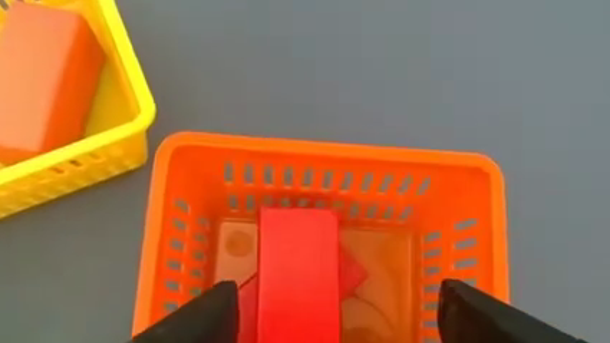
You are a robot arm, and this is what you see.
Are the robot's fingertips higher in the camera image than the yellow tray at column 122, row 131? No.
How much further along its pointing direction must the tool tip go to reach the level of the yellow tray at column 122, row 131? 2.5 inches.
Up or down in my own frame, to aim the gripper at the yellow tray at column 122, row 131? Up.
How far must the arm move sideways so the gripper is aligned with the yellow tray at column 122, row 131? Left 2.8 inches.
